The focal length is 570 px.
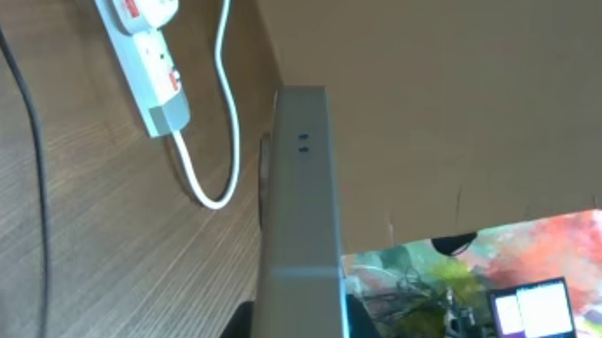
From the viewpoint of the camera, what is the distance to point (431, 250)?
2574 millimetres

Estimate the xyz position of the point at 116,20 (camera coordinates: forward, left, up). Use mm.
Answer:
(493, 164, 132)

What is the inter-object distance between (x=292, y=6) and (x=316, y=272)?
2.711 feet

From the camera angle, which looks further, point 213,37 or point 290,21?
point 290,21

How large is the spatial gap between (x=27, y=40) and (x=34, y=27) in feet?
0.05

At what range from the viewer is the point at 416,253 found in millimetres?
2588

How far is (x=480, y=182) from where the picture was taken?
0.92m

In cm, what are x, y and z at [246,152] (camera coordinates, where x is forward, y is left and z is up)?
(74.1, 7.1, 2.2)

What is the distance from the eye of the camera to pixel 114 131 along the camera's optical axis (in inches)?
19.23

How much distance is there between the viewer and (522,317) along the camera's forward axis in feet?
8.12

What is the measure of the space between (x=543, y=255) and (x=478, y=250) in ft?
0.91

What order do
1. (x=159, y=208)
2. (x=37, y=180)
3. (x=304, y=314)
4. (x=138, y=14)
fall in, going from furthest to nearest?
(x=159, y=208), (x=138, y=14), (x=37, y=180), (x=304, y=314)

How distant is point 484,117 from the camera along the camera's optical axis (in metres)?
0.88

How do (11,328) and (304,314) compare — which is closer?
(304,314)

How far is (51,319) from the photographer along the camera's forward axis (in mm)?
388

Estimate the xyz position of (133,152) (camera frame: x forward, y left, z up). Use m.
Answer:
(0.508, 0.151, 0.015)

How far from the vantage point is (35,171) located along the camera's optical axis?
0.40 m

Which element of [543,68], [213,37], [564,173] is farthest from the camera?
[564,173]

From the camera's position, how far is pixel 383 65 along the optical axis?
873 mm

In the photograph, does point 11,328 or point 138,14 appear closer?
point 11,328

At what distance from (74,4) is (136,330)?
27.5cm

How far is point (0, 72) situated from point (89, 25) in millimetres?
116

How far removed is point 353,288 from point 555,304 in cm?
88.0
